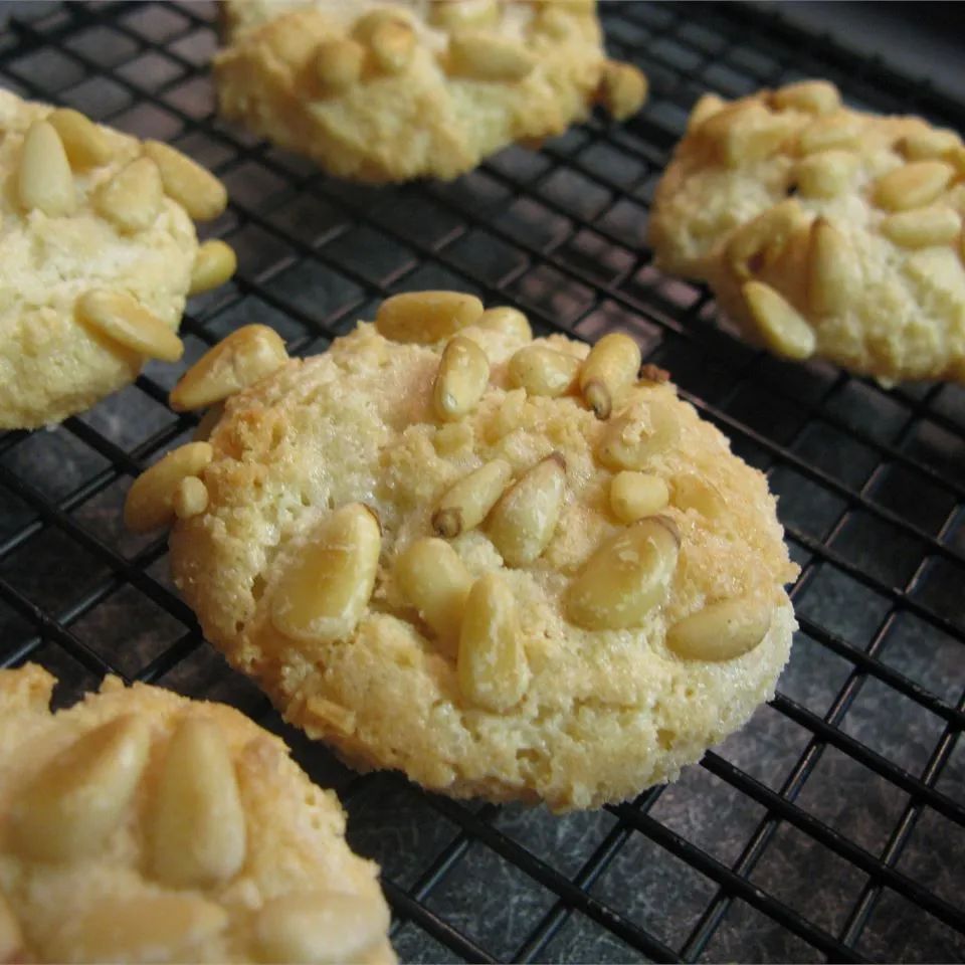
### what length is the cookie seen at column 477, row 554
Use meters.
0.06m

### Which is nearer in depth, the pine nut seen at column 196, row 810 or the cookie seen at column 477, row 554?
the pine nut

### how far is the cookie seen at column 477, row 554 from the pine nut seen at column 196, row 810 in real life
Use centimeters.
4cm

